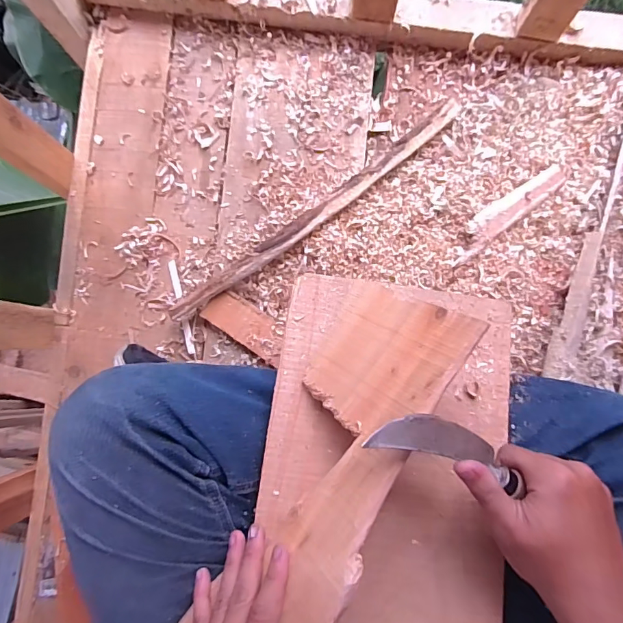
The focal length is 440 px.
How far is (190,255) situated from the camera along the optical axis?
55.9 centimetres

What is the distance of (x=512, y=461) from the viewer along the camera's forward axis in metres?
0.309

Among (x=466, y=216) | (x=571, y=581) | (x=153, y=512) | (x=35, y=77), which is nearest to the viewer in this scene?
(x=571, y=581)

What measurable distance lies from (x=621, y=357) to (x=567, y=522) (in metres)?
0.330

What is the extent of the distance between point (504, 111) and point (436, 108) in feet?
0.282

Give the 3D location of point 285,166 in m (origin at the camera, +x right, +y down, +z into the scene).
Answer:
(-0.034, -0.185, 0.563)

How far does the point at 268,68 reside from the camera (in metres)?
0.567

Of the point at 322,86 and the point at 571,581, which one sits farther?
the point at 322,86

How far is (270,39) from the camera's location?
564mm

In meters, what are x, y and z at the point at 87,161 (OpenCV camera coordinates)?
(-0.282, -0.189, 0.558)

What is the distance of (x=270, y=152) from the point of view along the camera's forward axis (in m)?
0.564

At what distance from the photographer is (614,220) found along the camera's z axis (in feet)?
1.771

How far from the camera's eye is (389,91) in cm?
56.9

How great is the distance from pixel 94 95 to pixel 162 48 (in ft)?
0.347

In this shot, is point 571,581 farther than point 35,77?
No

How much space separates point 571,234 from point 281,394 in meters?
0.422

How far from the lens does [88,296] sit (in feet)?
1.818

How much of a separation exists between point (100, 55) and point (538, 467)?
665 mm

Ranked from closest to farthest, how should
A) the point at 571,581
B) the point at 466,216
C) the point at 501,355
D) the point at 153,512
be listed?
the point at 571,581 → the point at 153,512 → the point at 501,355 → the point at 466,216

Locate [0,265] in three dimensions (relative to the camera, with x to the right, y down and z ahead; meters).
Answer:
(-0.646, -0.095, 0.917)

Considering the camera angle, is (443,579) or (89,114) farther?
(89,114)

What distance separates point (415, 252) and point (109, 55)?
1.532 feet

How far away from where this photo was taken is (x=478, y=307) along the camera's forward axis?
0.396m
